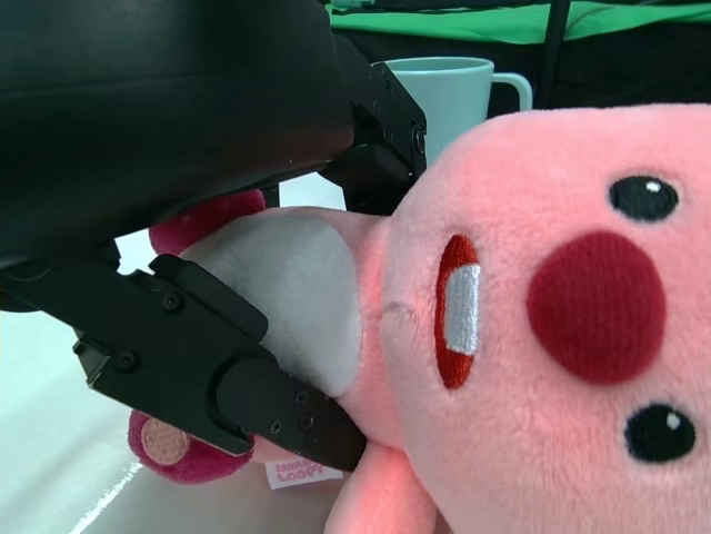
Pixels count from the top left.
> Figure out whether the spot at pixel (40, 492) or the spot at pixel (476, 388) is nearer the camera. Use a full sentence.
In the depth comparison of the spot at pixel (476, 388) and the spot at pixel (40, 492), the closer one is the spot at pixel (476, 388).
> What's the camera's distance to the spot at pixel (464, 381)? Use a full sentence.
From the viewpoint of this photo, the spot at pixel (464, 381) is 0.07 metres away.
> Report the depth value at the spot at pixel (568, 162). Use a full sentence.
The distance from the camera to the spot at pixel (568, 162) is 0.07 metres.
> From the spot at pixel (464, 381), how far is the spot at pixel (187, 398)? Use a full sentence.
Measured point to point, the spot at pixel (464, 381) and the spot at pixel (187, 398) are 0.05 metres apart.
